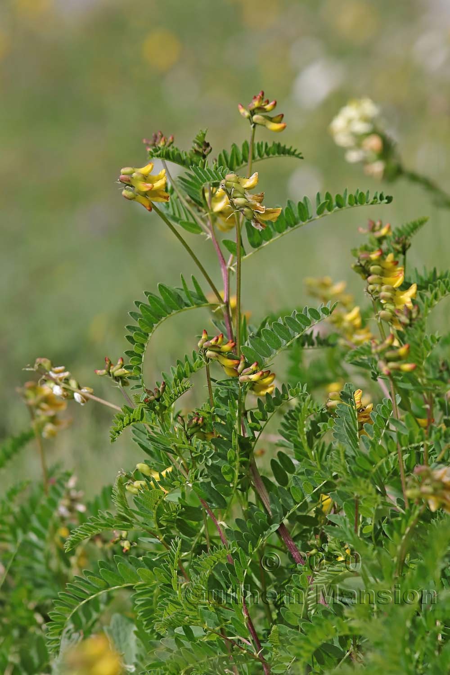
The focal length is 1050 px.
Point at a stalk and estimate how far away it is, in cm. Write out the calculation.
Position in the image: (396, 415)
Endpoints: (374, 302), (408, 506)
Size in pixels = sqrt((408 - 374)^2 + (506 - 302)^2) = 207 px
True size ≈ 9.1 cm
Distance = focal length * true size / size in pixels = 1050 * 9.1 / 207 = 46.2 cm
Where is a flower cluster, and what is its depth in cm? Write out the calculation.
Position in the image: (386, 280)
Endpoints: (370, 222), (401, 329)
Size in pixels = sqrt((401 - 370)^2 + (329 - 222)^2) = 111 px
True size ≈ 5.4 cm
Distance = focal length * true size / size in pixels = 1050 * 5.4 / 111 = 51.1 cm
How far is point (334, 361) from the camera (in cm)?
70.7
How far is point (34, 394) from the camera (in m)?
0.661
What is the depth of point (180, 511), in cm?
49.6
